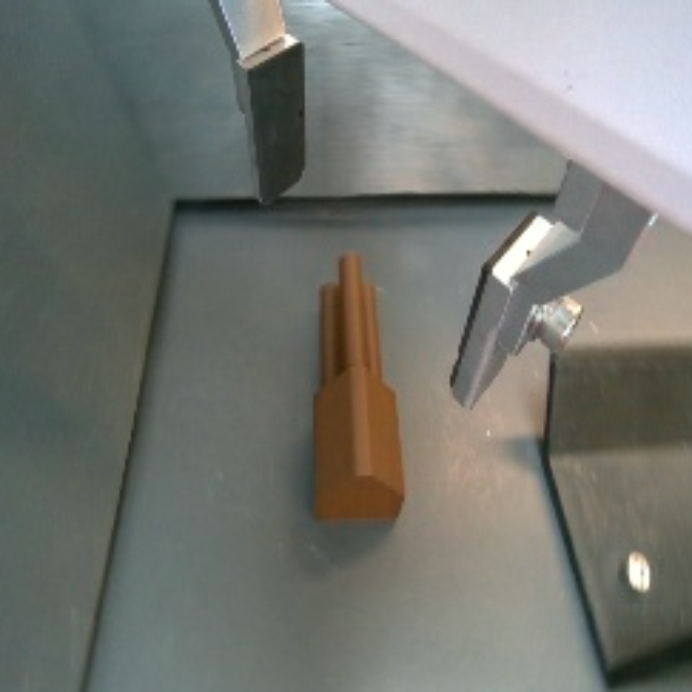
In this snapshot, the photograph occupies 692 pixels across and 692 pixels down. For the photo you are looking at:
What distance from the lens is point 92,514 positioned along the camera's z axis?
185mm

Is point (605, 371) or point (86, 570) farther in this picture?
point (605, 371)

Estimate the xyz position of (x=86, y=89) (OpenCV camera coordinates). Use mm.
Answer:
(-151, -112, 255)

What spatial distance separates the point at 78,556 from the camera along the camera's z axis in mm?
175

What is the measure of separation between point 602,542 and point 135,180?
289mm

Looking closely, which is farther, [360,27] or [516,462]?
[360,27]

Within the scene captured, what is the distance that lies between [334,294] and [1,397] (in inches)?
6.15

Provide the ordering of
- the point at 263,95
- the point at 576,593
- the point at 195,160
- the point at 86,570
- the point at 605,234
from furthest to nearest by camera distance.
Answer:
the point at 195,160 → the point at 576,593 → the point at 86,570 → the point at 263,95 → the point at 605,234

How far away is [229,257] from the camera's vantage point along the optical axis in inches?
11.06

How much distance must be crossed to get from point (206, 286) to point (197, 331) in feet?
0.088

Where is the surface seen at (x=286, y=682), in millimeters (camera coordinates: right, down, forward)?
(-24, 101, 175)

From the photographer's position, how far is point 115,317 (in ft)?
0.737

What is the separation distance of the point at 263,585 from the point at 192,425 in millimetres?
72

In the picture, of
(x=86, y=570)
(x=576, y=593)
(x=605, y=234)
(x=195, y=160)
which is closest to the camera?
(x=605, y=234)

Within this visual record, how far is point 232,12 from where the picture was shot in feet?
0.398

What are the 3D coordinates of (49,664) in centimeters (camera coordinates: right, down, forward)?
(-10.8, 8.7, 15.7)

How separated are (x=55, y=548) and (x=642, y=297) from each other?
33.5 centimetres

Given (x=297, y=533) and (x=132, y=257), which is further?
(x=132, y=257)

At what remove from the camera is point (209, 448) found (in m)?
0.220

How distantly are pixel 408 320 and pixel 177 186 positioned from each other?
163mm

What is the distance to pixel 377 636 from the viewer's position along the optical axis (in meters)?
0.185

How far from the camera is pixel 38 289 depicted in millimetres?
195

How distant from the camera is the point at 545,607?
195 mm
